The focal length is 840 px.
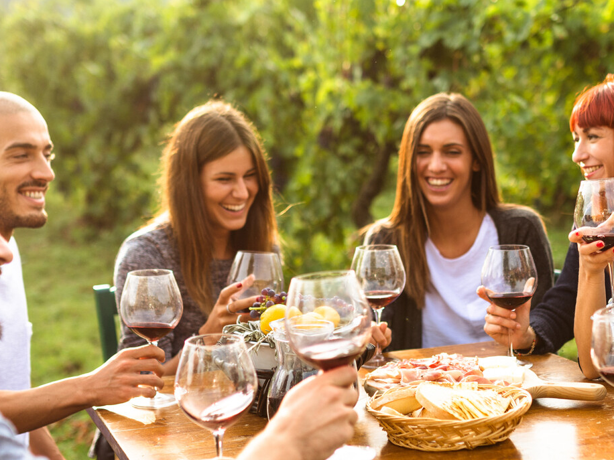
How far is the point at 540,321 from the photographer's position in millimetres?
2740

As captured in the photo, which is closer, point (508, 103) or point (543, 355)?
point (543, 355)

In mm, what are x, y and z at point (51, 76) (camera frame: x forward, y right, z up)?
(7429, -2195, 1320)

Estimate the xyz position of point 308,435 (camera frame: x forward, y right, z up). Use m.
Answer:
(1.26, 0.00, -0.31)

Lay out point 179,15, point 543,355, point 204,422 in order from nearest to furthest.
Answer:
point 204,422 → point 543,355 → point 179,15

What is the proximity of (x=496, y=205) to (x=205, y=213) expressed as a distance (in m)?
1.16

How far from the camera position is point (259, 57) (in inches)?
235

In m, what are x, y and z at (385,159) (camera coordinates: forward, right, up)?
(5.31, 0.50, 0.44)

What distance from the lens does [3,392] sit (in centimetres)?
210

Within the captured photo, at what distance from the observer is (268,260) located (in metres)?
2.35

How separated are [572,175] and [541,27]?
3.71 ft

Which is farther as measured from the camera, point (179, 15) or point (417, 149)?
point (179, 15)

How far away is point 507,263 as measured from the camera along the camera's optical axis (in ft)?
6.93

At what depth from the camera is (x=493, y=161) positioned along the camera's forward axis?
3303mm

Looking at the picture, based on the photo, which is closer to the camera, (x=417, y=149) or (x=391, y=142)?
(x=417, y=149)

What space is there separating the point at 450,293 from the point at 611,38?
2.67 m

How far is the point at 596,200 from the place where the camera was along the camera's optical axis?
2236 millimetres

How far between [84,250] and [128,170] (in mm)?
1230

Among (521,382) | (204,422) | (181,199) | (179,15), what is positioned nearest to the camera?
(204,422)

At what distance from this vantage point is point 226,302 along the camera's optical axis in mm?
2364

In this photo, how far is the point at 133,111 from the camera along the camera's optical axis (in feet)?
23.5

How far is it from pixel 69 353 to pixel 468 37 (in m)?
3.46

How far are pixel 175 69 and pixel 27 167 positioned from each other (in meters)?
3.93
